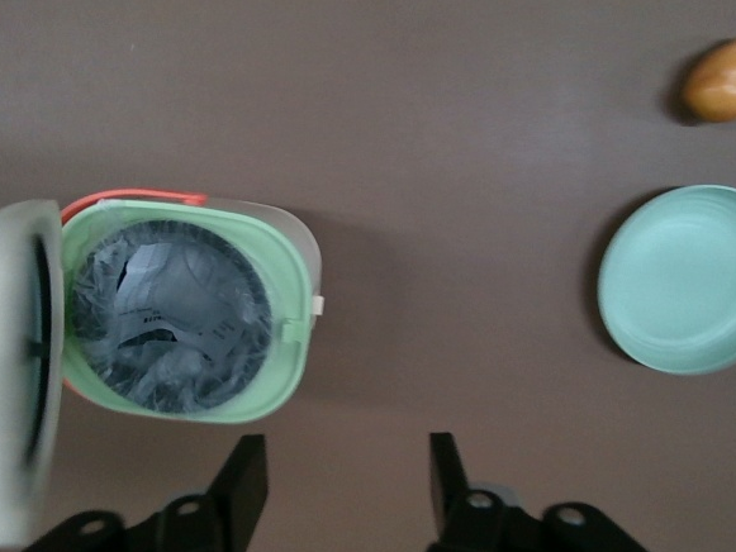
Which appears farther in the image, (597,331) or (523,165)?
(597,331)

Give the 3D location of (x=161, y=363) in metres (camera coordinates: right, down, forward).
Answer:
(-0.140, 0.060, 0.334)

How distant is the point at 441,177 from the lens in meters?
0.488

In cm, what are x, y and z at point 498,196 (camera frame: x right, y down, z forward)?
(13.3, -8.1, 49.2)

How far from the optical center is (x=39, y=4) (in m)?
0.457

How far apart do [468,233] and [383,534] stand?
367mm

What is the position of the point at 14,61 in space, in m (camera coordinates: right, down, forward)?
(-0.334, -0.204, 0.467)

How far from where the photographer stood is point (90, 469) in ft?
1.823

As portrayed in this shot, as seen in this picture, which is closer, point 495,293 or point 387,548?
point 495,293

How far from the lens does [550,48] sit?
46.2 centimetres

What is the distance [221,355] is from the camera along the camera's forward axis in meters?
0.334

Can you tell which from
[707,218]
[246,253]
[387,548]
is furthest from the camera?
[387,548]

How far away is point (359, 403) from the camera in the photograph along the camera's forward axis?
1.770 ft

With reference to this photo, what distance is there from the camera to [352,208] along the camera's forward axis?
495 mm

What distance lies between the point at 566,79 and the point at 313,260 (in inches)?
11.97

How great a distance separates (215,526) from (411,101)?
0.438 meters

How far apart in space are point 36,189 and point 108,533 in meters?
0.501

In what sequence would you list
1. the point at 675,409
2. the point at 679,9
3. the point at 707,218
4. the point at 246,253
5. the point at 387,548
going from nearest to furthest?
1. the point at 246,253
2. the point at 679,9
3. the point at 707,218
4. the point at 675,409
5. the point at 387,548

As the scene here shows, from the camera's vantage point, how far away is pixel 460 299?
514 mm

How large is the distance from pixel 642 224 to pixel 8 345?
52.2 centimetres

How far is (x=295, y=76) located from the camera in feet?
1.538

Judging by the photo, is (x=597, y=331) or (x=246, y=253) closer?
(x=246, y=253)

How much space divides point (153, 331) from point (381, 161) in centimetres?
26.8
